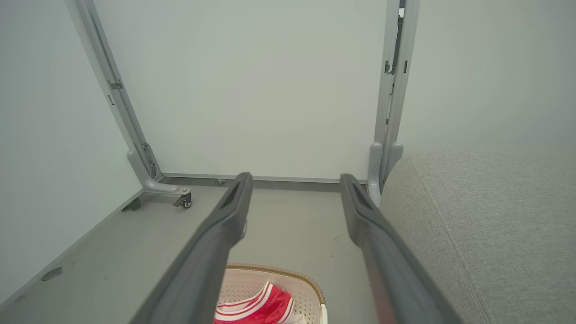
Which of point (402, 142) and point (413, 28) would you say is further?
point (402, 142)

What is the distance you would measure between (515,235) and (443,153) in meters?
0.226

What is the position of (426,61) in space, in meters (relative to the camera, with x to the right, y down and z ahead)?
(0.405, -0.289, 0.626)

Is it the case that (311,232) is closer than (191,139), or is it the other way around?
(311,232)

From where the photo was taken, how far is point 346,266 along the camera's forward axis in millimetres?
621

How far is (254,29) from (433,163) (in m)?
0.616

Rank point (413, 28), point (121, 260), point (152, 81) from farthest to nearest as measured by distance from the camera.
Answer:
point (152, 81), point (121, 260), point (413, 28)

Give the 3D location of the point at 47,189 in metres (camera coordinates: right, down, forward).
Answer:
(-0.687, 0.080, 0.607)

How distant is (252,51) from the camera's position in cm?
70.7

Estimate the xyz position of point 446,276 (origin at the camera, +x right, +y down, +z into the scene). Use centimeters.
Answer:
(19.7, 14.2, 26.4)

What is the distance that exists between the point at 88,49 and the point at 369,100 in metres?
0.927

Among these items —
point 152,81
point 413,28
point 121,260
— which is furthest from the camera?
point 152,81

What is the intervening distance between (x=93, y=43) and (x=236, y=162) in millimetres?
649

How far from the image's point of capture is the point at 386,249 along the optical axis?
0.070 m

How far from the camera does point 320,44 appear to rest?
2.180 feet

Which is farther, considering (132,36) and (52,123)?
(132,36)

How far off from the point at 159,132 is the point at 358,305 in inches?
37.30

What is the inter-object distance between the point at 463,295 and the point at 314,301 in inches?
10.45

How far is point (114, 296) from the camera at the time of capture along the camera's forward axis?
606 millimetres

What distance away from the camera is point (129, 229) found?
84.4 cm

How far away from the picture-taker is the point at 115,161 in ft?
2.632

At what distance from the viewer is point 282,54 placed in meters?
0.696

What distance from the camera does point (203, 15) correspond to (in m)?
0.681
